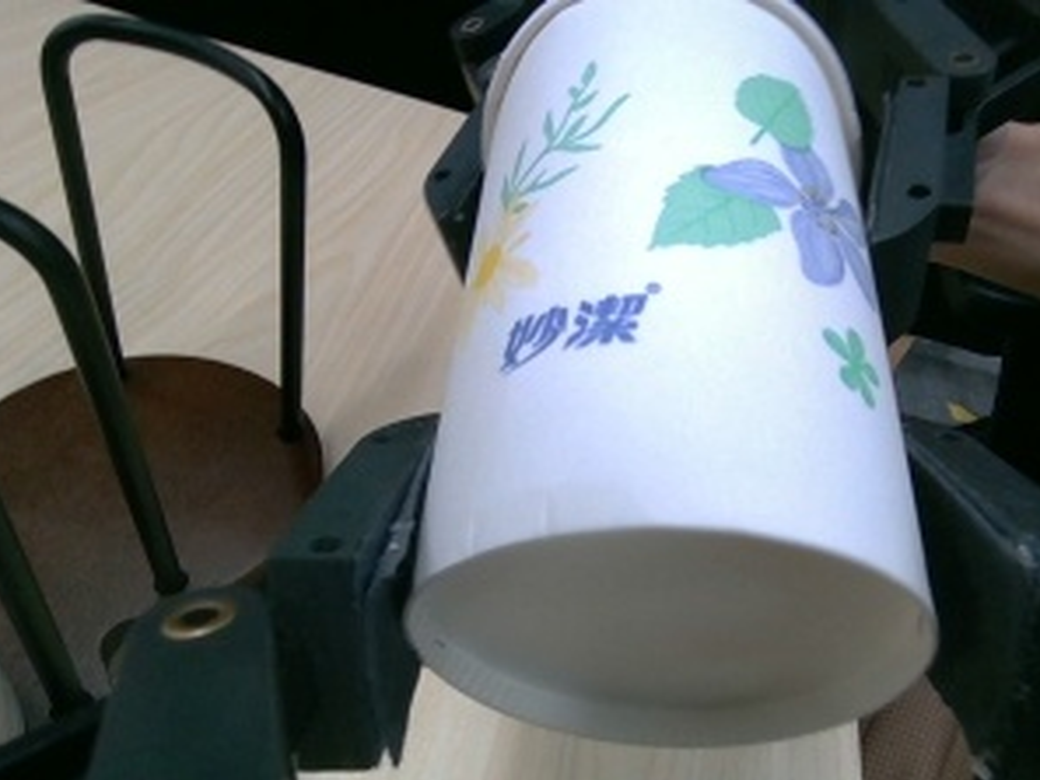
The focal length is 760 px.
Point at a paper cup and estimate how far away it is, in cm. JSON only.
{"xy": [670, 599], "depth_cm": 6.5}
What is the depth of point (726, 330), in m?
0.07
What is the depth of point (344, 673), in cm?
6.6
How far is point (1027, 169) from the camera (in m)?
0.27
